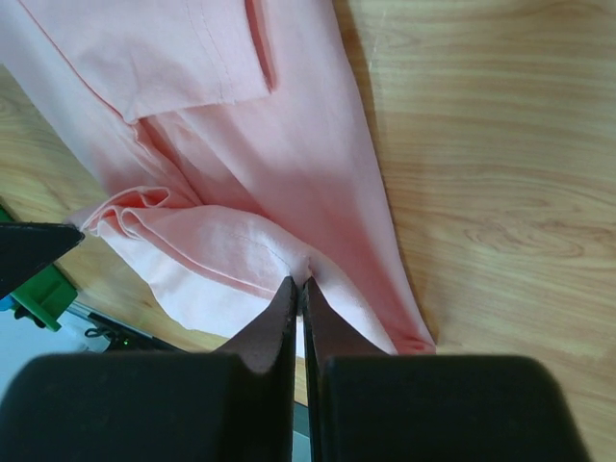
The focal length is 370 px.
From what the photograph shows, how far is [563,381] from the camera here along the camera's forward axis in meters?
0.215

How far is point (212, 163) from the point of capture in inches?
8.04

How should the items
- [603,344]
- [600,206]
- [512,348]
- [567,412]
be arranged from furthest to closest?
[512,348] > [603,344] > [600,206] > [567,412]

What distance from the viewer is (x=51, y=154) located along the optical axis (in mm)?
297

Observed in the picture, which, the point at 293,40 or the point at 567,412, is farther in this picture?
the point at 293,40

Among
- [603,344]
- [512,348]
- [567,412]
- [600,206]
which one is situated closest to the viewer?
[567,412]

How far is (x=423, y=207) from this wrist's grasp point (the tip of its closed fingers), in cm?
6.9

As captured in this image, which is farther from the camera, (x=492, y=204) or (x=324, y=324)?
(x=492, y=204)

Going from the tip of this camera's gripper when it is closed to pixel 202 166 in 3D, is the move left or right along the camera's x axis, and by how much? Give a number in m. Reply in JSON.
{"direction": "left", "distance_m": 0.055}

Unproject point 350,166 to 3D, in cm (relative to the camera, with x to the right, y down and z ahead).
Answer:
(2.1, -2.8, 16.8)

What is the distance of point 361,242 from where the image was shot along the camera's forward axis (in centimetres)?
19.8

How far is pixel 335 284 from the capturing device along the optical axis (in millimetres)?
165

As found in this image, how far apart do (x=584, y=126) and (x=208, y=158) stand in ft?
0.545

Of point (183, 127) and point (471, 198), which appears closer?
point (471, 198)

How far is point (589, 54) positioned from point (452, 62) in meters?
0.038

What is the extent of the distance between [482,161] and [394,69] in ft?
0.162

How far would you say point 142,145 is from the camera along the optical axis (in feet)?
0.688

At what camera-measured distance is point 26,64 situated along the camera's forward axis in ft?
0.665

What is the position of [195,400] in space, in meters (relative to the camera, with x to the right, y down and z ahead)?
(-0.009, 0.015, 0.031)

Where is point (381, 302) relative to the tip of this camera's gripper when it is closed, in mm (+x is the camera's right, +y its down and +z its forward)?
(48, 24, 74)

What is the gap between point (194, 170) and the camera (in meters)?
0.214

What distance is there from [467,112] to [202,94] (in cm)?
11.2

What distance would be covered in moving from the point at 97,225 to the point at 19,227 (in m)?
0.050

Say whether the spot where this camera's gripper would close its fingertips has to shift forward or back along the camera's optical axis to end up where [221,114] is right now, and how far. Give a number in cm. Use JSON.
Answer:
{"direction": "forward", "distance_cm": 2.6}

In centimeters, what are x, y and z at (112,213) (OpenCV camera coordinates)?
(-11.8, -1.0, 22.9)

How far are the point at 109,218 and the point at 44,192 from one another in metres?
0.188

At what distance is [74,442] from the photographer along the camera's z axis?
29 millimetres
